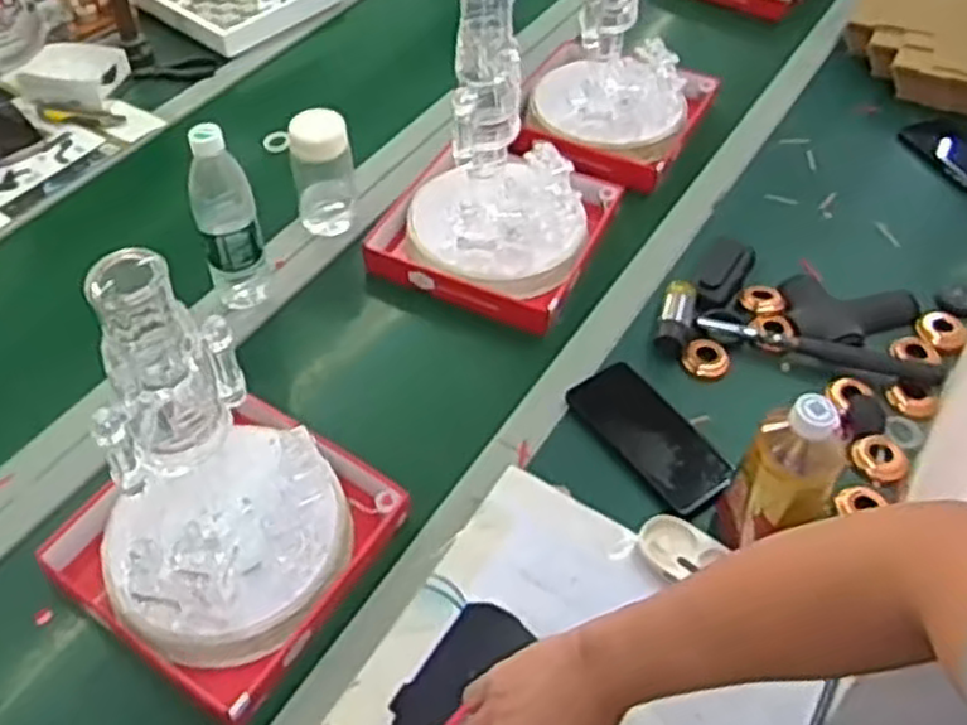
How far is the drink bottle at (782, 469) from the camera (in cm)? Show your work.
Edges: (819, 393), (738, 547)
Physical size ≈ 13.7 cm
Size in pixels = √((819 − 738)² + (547 − 393)²) = 174 px
Focal length ≈ 920 px
Distance = focal length × physical size / size in pixels = 920 × 13.7 / 174 = 72.4 cm
